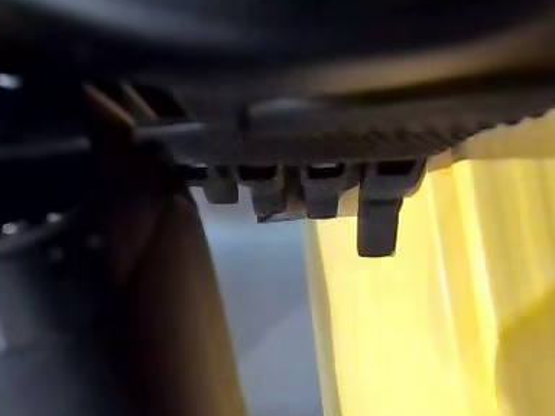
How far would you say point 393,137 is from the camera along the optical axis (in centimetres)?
7.1

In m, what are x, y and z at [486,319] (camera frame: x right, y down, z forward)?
(0.035, 0.019, 0.074)

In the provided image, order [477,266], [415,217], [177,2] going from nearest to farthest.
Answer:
[177,2] → [477,266] → [415,217]

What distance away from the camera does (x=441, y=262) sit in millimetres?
85

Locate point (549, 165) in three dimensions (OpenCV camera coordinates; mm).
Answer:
(61, -9, 104)

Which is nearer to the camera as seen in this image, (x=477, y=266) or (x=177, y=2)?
(x=177, y=2)

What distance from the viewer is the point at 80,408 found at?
0.154ft

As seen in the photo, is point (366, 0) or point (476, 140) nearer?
point (366, 0)

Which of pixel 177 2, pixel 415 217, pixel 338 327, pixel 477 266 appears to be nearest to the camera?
pixel 177 2

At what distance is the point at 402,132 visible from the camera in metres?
0.069

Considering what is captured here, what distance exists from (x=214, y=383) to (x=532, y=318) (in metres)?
0.052

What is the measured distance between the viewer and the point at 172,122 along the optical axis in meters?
0.066

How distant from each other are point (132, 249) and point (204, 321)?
0.021m

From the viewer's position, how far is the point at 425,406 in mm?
97

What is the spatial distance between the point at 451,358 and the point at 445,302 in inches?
0.44

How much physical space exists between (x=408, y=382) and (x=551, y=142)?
65 millimetres

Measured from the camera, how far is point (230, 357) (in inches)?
3.27

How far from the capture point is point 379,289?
119mm

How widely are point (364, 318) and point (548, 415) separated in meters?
0.065

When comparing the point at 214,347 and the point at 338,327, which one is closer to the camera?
the point at 214,347

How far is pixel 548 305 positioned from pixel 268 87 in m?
0.054

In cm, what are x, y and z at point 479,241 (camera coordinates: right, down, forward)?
(3.3, 0.6, 7.4)

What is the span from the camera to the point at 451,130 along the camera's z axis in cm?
6.9
